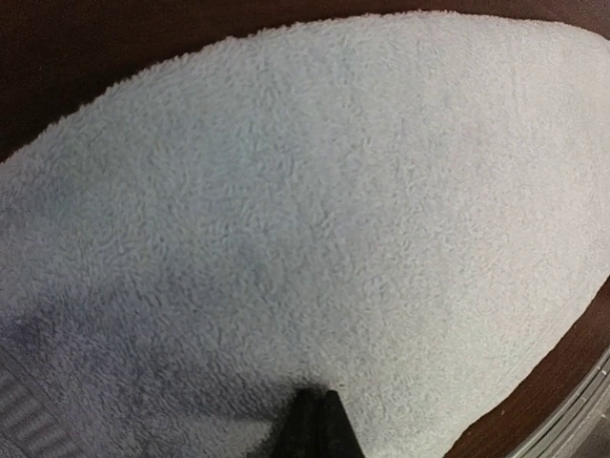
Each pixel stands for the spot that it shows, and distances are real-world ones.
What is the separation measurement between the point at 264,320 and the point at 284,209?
1.11 inches

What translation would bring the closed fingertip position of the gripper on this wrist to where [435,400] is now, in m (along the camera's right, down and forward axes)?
(0.045, 0.007, 0.011)

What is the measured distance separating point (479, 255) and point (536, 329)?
6.4 cm

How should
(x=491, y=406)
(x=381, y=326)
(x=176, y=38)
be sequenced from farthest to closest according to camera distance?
(x=491, y=406), (x=381, y=326), (x=176, y=38)

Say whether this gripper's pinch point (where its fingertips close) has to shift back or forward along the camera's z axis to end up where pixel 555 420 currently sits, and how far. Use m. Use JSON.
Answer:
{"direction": "forward", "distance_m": 0.066}

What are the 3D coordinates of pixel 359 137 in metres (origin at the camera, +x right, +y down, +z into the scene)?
(0.012, -0.026, 0.080)

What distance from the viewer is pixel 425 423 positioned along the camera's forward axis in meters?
0.10

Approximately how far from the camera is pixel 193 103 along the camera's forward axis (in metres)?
0.07

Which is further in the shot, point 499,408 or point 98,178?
point 499,408

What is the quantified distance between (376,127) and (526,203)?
0.07 m

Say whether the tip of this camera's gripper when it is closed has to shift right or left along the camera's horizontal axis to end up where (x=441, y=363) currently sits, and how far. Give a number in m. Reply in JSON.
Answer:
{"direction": "right", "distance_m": 0.044}

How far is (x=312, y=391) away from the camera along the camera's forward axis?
0.09 meters

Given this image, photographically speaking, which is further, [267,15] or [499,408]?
[499,408]

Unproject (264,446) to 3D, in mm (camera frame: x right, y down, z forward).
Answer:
(-15, 64, 85)

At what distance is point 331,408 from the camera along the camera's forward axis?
0.08m

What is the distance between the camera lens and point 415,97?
0.08 m

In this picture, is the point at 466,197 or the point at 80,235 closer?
the point at 80,235

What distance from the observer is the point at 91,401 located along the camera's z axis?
0.215 feet

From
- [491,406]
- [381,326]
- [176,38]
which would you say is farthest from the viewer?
[491,406]

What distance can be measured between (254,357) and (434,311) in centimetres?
5.7

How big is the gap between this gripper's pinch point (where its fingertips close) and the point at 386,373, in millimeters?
25

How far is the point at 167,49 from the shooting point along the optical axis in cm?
6.1

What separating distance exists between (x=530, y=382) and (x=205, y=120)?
18.4cm

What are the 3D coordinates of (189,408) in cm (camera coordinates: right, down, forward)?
(-3.4, 4.7, 7.5)

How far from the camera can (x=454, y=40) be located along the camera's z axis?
87mm

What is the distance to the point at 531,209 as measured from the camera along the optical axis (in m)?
0.11
